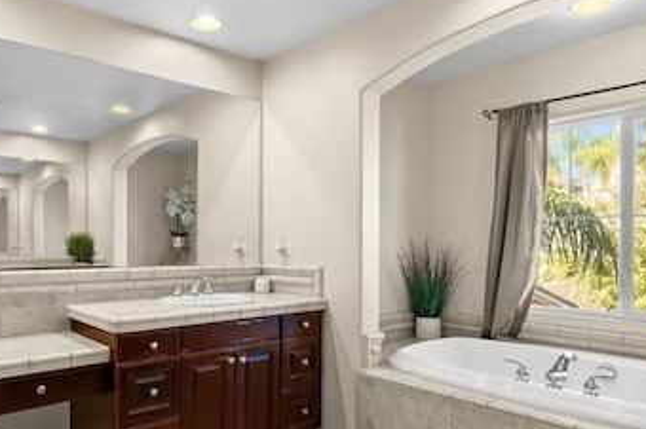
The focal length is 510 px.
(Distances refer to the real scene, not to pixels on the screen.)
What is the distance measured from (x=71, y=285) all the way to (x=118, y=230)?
17.7 inches

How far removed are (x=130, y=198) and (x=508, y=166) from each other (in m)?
2.45

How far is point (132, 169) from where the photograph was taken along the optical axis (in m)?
2.98

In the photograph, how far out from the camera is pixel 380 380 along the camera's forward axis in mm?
2728

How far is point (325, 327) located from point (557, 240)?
173cm

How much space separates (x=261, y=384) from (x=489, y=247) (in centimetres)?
190

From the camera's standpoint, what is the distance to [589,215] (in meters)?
3.60

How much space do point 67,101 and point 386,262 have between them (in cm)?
234

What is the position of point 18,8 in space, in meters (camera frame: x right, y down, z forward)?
(-1.51, -1.01, 2.39)

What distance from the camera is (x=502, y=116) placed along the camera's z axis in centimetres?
372

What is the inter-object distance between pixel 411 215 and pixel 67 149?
8.12 ft

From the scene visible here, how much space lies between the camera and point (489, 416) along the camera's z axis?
2.31m

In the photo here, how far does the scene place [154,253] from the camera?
2991 mm

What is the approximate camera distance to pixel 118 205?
9.37 feet

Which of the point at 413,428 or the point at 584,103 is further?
the point at 584,103

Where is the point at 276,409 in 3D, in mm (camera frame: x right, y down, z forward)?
(-267, 1072, 2713)

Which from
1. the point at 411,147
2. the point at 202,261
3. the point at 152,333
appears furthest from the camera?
the point at 411,147

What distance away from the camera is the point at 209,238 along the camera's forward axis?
3262 mm

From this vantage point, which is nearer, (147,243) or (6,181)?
(6,181)

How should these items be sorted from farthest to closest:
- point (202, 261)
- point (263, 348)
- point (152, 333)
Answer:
1. point (202, 261)
2. point (263, 348)
3. point (152, 333)

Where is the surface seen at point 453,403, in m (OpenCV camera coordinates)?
(0.59, 0.89, 2.43)

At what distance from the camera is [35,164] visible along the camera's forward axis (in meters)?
2.55

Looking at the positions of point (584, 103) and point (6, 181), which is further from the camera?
point (584, 103)
